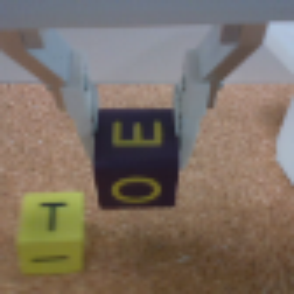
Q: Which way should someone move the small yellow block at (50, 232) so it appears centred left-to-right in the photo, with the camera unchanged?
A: Right.
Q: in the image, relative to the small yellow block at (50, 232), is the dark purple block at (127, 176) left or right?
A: Right.
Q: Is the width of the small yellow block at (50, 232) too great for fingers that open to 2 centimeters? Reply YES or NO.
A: YES.
